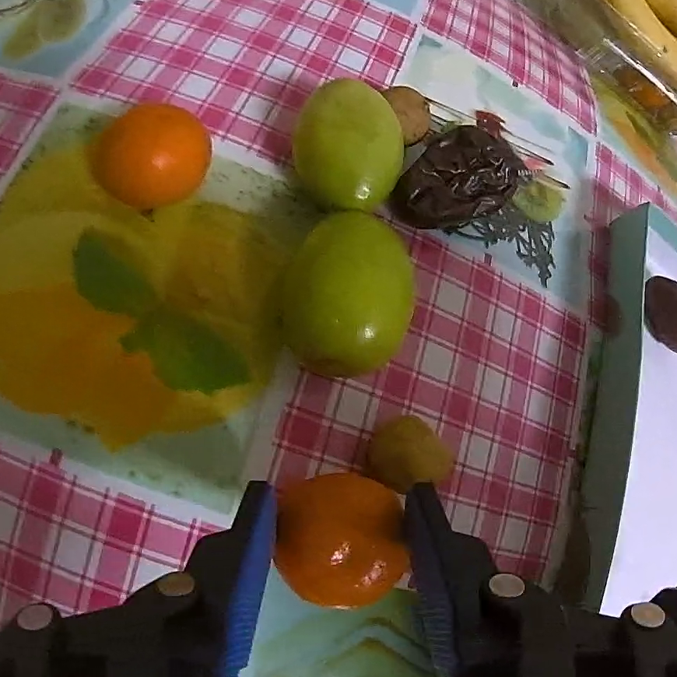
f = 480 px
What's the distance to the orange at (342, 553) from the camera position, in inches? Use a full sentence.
The orange at (342, 553) is at a depth of 4.3 in.
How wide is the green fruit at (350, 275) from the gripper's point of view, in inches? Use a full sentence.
The span of the green fruit at (350, 275) from edge to edge is 1.4 in.
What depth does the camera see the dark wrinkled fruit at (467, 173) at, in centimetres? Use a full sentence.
The depth of the dark wrinkled fruit at (467, 173) is 15.5 cm.
